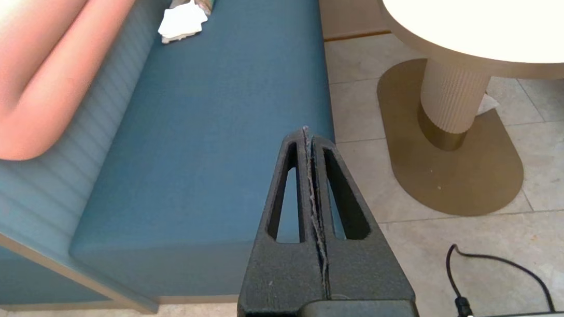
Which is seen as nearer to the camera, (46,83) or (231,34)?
(46,83)

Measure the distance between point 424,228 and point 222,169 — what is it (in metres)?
0.64

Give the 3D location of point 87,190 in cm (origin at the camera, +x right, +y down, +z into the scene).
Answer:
(-44.5, 7.3, 75.8)

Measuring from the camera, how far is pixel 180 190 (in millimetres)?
702

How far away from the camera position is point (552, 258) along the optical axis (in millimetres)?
898

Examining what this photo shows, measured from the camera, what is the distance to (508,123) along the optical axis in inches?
45.51

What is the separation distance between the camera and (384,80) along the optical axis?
4.498 ft

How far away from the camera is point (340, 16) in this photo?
1.57 m

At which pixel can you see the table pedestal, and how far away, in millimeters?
(453, 104), 1005 millimeters

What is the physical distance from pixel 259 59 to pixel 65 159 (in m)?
0.53

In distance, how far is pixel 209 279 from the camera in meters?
0.79

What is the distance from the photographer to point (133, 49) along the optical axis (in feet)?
3.15

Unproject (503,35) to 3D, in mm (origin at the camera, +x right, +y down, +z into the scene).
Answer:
(246, -137, 376)

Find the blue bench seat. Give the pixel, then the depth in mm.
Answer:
(211, 135), 774 mm

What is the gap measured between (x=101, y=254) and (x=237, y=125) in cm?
39.8

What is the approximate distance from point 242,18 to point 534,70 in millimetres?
864

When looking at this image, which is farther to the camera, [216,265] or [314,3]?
[314,3]

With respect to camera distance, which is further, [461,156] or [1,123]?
[461,156]

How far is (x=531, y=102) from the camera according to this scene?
1194 mm
